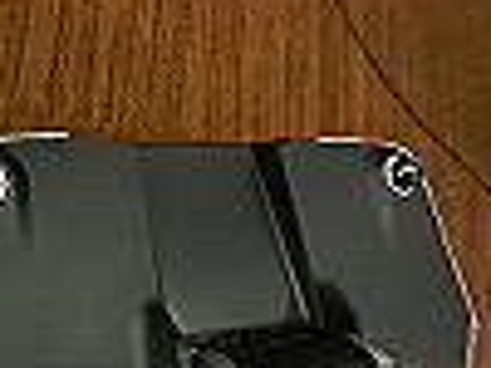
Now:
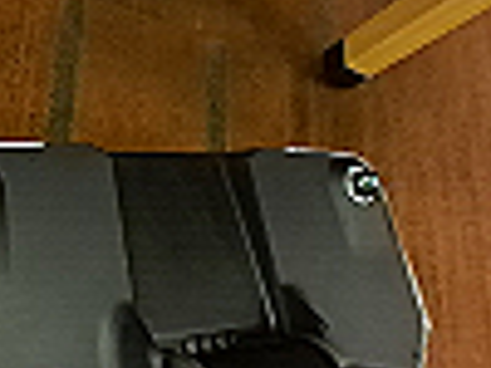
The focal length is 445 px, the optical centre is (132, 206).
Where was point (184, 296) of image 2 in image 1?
[213, 292]
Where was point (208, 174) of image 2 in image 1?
[237, 164]
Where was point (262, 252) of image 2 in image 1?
[297, 250]
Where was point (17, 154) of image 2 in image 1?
[41, 146]
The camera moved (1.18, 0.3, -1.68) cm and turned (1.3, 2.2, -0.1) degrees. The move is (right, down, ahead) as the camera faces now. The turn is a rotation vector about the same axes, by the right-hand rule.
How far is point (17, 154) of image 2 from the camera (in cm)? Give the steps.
In image 1: (41, 146)
Lens distortion: small
Corrected for the turn = (41, 146) rotated by (-1.3, -2.2, 0.1) degrees = (23, 156)
Shift in x = 23 - 17 = 6 px, too small to triangulate
Depth by eye ≈ 47.6 cm
